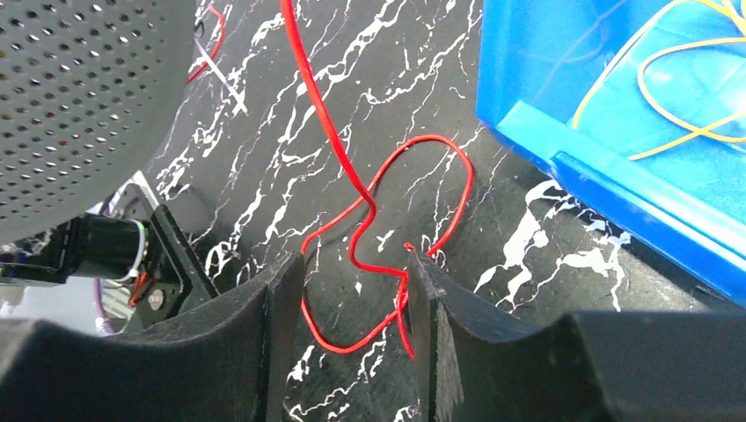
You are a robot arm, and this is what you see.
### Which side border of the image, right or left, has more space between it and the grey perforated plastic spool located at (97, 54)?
right

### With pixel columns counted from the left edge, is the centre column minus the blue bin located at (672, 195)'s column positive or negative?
negative

